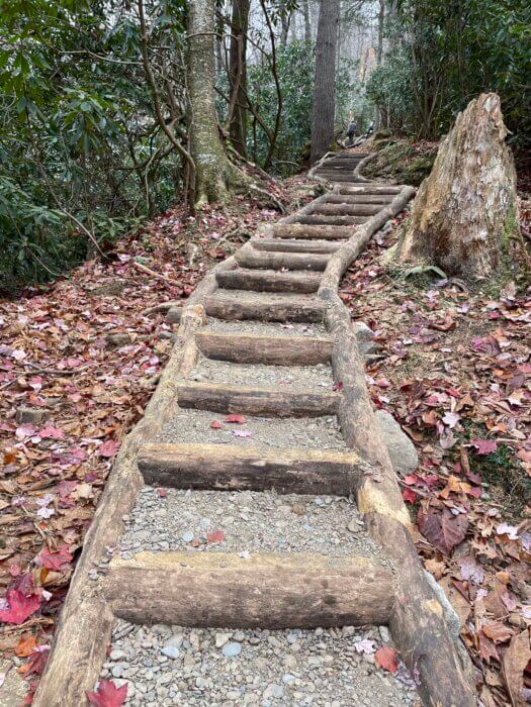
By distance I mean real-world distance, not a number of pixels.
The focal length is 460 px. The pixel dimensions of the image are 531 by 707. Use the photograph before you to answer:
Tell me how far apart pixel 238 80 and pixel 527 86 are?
4.40m

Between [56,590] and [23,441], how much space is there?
3.82 feet

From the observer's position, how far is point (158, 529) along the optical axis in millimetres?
2010

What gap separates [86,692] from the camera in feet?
4.73

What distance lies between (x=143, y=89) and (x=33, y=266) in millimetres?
3169

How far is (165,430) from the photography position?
259 centimetres

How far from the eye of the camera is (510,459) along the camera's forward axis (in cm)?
248

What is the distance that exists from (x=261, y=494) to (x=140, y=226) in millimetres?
5270

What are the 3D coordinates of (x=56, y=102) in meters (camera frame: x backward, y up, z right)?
(-4.74, 2.58, -2.15)

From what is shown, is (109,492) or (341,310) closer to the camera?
(109,492)

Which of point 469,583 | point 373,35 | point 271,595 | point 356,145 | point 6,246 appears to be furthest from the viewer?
point 373,35

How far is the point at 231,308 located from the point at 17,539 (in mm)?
2299

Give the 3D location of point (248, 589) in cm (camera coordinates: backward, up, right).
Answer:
(-173, -89, -6)

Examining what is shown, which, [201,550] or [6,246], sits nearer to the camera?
[201,550]

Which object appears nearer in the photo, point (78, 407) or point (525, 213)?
point (78, 407)

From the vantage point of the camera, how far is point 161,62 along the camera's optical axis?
6.48 m

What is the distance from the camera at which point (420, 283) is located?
4148 millimetres

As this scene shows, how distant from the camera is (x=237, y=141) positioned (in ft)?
29.8

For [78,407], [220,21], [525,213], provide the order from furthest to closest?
[220,21]
[525,213]
[78,407]

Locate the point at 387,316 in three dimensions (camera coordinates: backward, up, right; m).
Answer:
(-3.96, 0.32, 1.05)

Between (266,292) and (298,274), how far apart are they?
0.45 m

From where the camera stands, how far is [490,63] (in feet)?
22.1

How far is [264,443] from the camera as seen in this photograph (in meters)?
2.53
